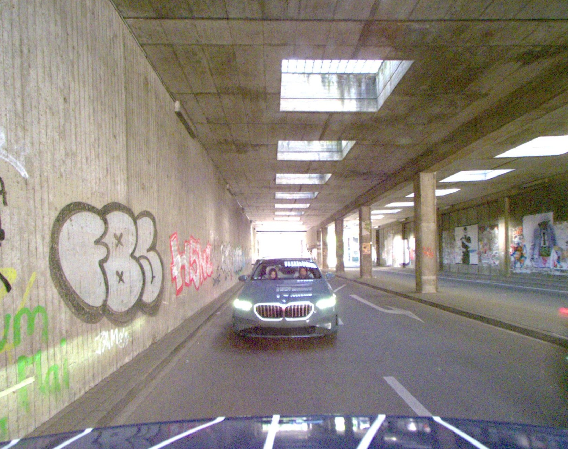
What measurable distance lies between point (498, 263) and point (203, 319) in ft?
60.9

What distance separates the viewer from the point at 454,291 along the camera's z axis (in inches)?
495

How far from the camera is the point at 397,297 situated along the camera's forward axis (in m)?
11.0

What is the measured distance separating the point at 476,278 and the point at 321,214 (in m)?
11.4

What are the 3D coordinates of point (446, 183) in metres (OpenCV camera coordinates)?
(7.70, -1.89, 15.36)

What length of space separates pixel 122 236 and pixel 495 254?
21.2m

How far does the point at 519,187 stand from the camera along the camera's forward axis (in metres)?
17.3

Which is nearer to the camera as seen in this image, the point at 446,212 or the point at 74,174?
the point at 74,174

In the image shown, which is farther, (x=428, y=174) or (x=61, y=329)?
(x=428, y=174)

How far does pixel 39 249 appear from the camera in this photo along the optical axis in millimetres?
2776

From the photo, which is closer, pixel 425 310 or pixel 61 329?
pixel 61 329

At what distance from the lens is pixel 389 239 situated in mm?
36636

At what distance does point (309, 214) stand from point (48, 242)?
906 inches

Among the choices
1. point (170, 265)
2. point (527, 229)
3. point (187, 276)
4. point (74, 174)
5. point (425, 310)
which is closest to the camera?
point (74, 174)

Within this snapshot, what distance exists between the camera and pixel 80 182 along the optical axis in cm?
351

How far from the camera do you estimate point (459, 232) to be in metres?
22.9

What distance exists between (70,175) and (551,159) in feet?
48.2

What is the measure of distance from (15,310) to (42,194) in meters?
1.08

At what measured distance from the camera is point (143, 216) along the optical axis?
5.10m

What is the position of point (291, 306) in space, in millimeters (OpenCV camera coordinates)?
(103, 1364, 5024)

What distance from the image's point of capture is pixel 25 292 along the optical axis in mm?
2590

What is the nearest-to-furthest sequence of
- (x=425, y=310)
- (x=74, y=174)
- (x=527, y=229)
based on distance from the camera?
(x=74, y=174) → (x=425, y=310) → (x=527, y=229)

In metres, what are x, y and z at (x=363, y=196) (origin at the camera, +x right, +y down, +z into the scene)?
(4.32, -1.46, 17.42)
